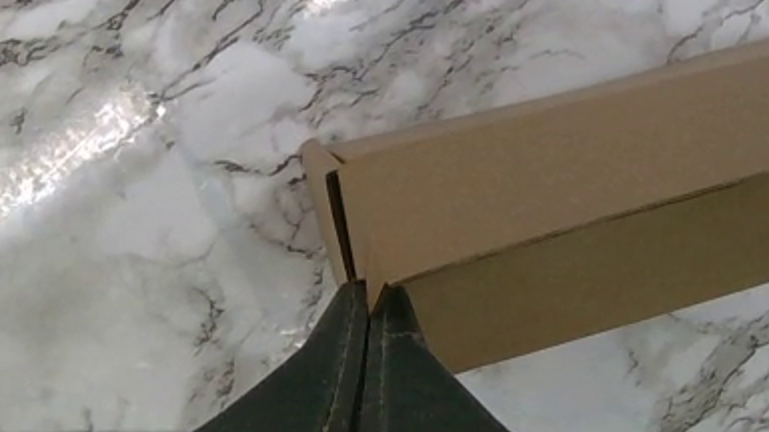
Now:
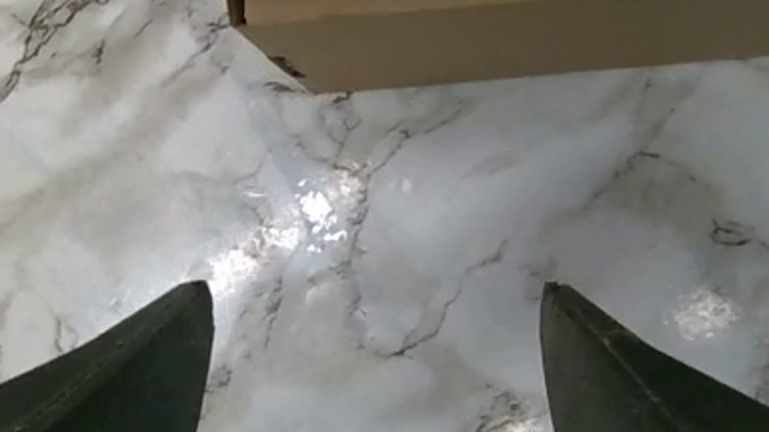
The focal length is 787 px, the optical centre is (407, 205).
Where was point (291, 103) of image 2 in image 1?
[244, 183]
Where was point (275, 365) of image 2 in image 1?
out of view
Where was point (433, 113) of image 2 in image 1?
hidden
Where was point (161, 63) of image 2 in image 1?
[95, 135]
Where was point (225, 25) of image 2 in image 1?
[170, 96]
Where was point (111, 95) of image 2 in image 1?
[35, 169]
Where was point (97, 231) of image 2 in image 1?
[22, 319]
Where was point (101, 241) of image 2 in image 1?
[27, 329]
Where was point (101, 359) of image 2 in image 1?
on the gripper
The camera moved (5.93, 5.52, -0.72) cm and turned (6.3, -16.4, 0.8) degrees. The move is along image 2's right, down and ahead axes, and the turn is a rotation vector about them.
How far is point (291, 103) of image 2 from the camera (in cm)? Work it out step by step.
Same point in image 1: (244, 183)
Lens distortion: small
Without the rotation = (244, 183) rotated by (-6.3, 16.4, -0.8) degrees = (472, 271)
Disparity in x = 472 − 291 = 181 px
Pixels from centre = 472 − 407 = 65 px
Depth = (focal length × move right − pixels from centre × move ahead) ÷ disparity = (787 × 5.93 − 65 × (-0.72)) ÷ 181 = (4666.91 − (-46.8)) ÷ 181 = 4713.71 ÷ 181 = 26.0 cm
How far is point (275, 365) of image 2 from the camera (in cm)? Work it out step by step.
Same point in image 1: out of view, so can't triangulate
Depth by eye ≈ 26.0 cm
